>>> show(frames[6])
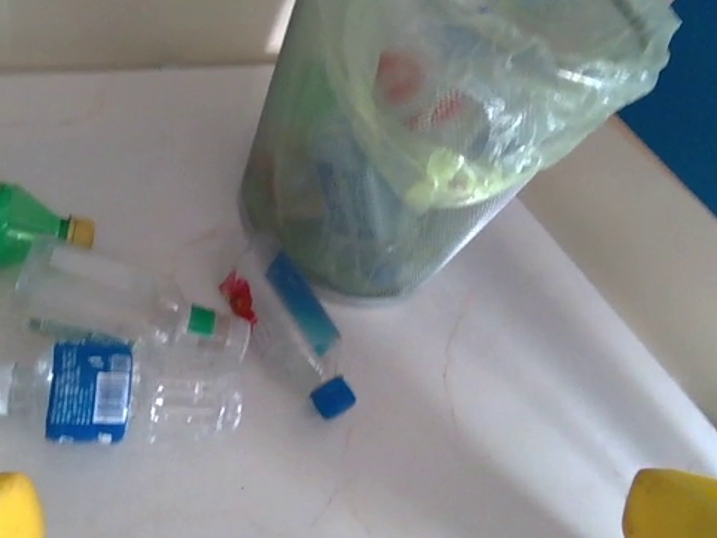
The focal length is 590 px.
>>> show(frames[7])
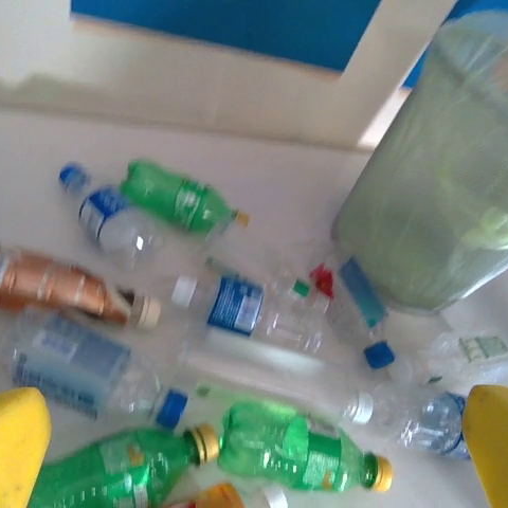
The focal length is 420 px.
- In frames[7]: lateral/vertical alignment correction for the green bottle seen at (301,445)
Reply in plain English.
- Getting the TCP in line with the green bottle seen at (301,445) takes 4.1 cm right and 22.3 cm down.
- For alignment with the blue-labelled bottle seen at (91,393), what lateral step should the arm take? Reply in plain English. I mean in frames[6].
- To be in line with the blue-labelled bottle seen at (91,393), the fingertips should slide 14.0 cm left.
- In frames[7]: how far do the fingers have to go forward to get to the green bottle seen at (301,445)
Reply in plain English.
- Projected onto the approach axis, the distance from the fingertips to the green bottle seen at (301,445) comes to 17.5 cm.
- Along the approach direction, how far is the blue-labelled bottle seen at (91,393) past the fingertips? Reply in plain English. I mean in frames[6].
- In the gripper's forward direction, the gap from the tips to the blue-labelled bottle seen at (91,393) measures 21.4 cm.
